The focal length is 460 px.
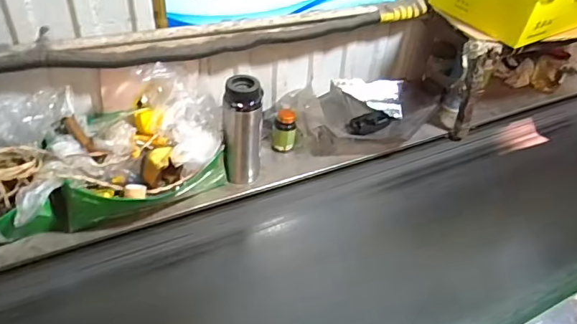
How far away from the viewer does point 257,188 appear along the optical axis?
1.027 meters

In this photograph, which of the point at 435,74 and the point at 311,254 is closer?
the point at 311,254

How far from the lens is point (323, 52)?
1133 mm

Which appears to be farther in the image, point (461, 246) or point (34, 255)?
point (461, 246)

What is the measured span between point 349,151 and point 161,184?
1.530 ft

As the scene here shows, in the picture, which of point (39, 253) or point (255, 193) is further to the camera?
point (255, 193)

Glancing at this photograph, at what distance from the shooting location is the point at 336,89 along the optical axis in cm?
120.8

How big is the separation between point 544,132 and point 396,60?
1.425 ft

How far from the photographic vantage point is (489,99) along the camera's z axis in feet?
4.417

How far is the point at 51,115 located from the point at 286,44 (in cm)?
51.9

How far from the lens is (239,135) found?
94.1 centimetres

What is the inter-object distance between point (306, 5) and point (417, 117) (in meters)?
0.398

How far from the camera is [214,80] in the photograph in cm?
104.0

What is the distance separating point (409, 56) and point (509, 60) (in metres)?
0.335

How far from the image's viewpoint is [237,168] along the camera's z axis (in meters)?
0.987

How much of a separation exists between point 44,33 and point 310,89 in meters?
0.578

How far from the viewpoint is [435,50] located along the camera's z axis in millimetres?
1192

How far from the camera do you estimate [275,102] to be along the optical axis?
3.793ft

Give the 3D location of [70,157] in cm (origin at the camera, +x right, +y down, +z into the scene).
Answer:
(-39.2, -0.8, 83.4)

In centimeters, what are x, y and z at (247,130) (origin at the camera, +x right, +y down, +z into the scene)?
(-8.4, -6.3, 93.6)

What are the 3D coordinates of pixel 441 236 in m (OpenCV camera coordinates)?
(0.345, 0.168, 1.042)

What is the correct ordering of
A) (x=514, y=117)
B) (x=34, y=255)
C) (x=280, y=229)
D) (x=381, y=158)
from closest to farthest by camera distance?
(x=34, y=255) < (x=280, y=229) < (x=381, y=158) < (x=514, y=117)

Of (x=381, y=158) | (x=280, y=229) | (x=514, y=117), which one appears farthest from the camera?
(x=514, y=117)
